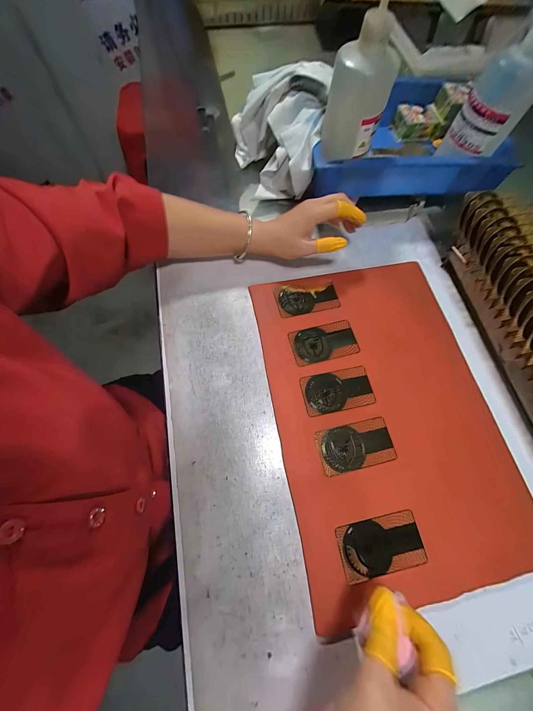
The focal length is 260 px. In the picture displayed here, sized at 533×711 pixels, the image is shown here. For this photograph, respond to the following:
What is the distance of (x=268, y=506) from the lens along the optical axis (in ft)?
0.92

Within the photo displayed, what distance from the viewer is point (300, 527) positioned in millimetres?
273

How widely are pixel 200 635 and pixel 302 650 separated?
0.309ft

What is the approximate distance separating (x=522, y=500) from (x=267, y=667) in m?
0.32

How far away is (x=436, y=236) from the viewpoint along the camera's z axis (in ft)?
1.37

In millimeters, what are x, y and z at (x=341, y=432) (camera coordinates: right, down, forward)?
(86, 89, 303)

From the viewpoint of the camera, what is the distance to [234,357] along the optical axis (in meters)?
0.34

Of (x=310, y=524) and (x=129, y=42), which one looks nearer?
(x=310, y=524)

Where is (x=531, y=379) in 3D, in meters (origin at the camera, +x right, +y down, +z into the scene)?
(0.314, 0.028, 0.311)

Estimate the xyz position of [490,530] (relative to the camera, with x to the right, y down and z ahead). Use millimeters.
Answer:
(245, 192, 288)

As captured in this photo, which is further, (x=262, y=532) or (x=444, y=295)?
(x=444, y=295)

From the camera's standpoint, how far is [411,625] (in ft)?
0.64

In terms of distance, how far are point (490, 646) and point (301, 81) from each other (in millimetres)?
679

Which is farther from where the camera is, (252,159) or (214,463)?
(252,159)

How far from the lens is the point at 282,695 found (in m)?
0.23

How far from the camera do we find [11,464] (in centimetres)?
14.7

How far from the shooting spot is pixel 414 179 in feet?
1.26

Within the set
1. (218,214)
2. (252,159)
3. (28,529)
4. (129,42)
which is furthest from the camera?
(129,42)

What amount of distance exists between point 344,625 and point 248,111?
0.67 metres

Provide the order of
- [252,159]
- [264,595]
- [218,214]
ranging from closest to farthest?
[264,595]
[218,214]
[252,159]

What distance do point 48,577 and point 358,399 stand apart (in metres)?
0.30

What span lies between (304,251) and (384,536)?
0.34 m

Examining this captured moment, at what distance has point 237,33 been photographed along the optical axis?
66.9 cm
